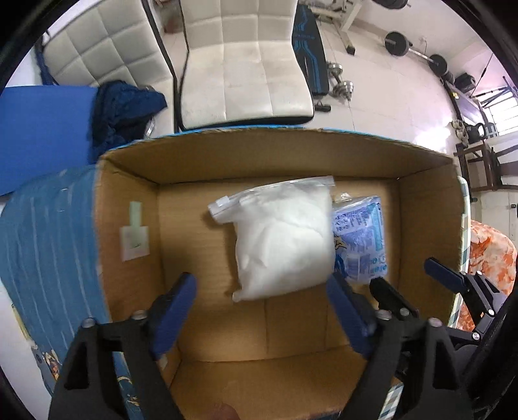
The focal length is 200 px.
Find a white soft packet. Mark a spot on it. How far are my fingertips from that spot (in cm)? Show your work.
Where the fingertips would meet: pixel (259, 270), depth ~ 13.1 cm
White soft packet: pixel (283, 222), depth ~ 16.7 cm
Ahead = object depth - fingertip depth = 16.7 - 13.1 = 3.6 cm
Right of the fingertips ~ 2.0 cm
Down from the fingertips ~ -3.2 cm
Total distance = sqrt(ahead**2 + right**2 + down**2) = sqrt(3.6**2 + 2.0**2 + (-3.2)**2) = 5.2 cm
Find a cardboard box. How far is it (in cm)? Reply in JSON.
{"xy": [275, 358], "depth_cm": 22.1}
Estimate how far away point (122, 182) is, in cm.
13.7
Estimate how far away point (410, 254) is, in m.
0.21
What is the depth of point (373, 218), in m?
0.18
